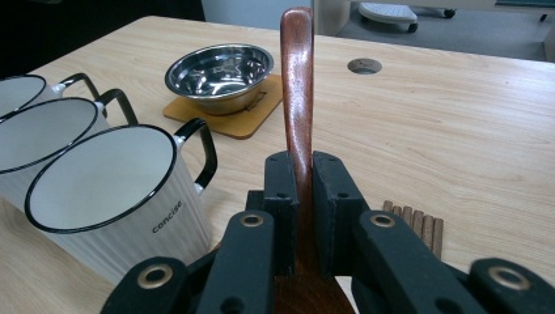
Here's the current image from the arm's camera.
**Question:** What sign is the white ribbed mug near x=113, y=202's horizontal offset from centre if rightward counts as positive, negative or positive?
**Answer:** Negative

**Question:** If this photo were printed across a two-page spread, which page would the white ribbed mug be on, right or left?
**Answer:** Left

